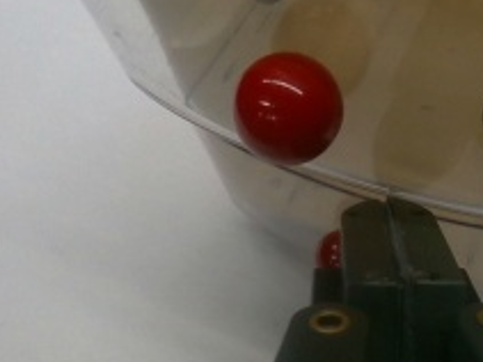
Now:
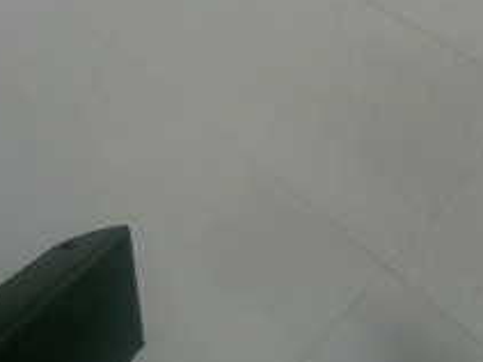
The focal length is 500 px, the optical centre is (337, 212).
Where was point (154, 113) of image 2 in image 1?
out of view
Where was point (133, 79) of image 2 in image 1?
out of view
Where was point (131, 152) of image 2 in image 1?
out of view
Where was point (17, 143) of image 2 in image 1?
out of view
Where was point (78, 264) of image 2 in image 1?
on the gripper
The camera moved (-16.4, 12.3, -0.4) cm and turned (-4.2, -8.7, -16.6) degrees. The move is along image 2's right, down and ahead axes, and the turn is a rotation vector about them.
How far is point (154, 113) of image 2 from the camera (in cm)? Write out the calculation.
Same point in image 1: out of view, so can't triangulate
Depth: about 20.6 cm
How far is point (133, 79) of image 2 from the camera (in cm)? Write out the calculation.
Same point in image 1: out of view, so can't triangulate
Depth: about 21.5 cm
